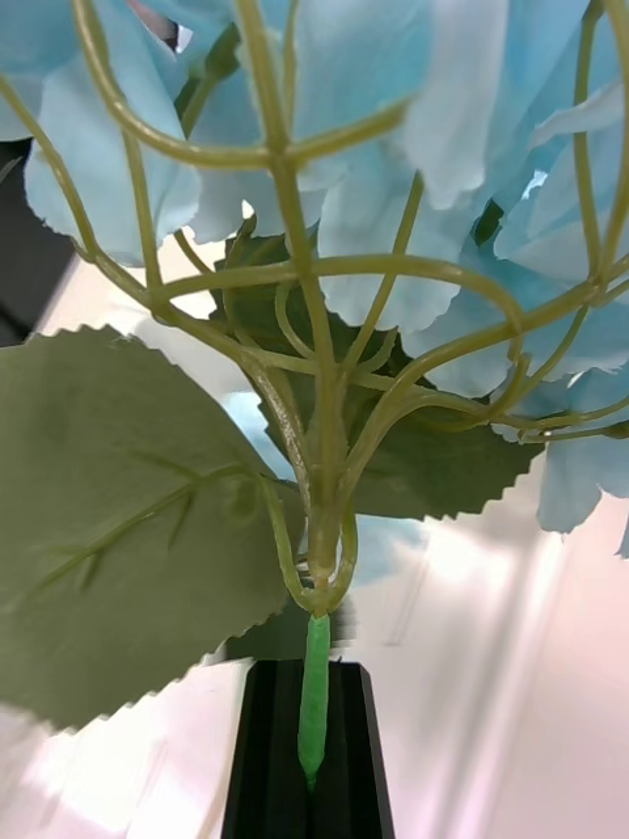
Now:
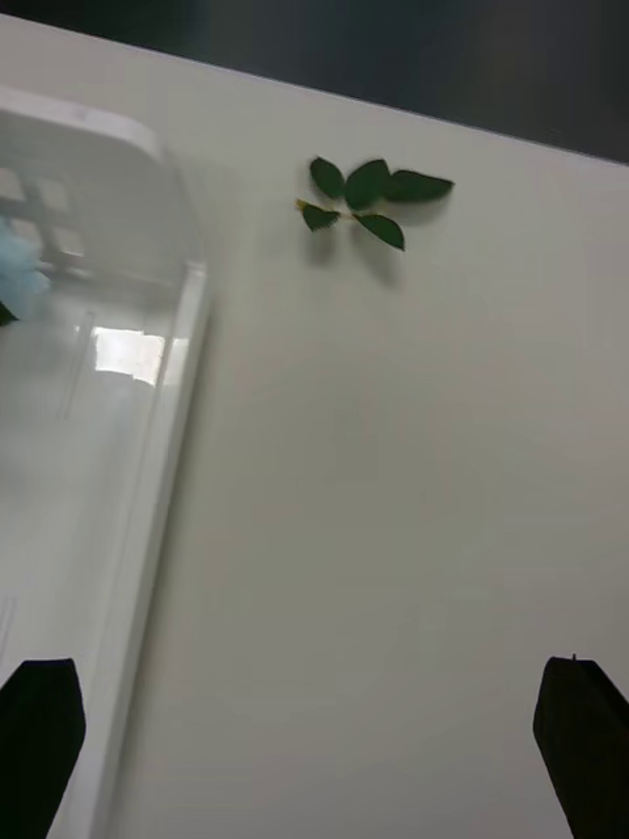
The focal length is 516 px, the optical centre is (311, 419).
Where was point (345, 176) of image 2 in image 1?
out of view
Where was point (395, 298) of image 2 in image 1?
out of view
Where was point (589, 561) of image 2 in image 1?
out of view
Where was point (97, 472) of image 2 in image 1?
[418, 711]
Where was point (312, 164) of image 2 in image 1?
out of view
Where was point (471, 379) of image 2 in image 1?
out of view
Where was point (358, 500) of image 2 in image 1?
out of view
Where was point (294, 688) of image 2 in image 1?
out of view
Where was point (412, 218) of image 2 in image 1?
out of view
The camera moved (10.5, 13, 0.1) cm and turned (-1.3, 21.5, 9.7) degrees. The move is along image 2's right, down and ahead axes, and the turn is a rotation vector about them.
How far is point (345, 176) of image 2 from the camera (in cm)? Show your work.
Match in image 1: out of view, so can't triangulate
Depth ≈ 42.1 cm
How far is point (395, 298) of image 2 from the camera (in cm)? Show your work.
Match in image 1: out of view, so can't triangulate
Depth ≈ 39.7 cm
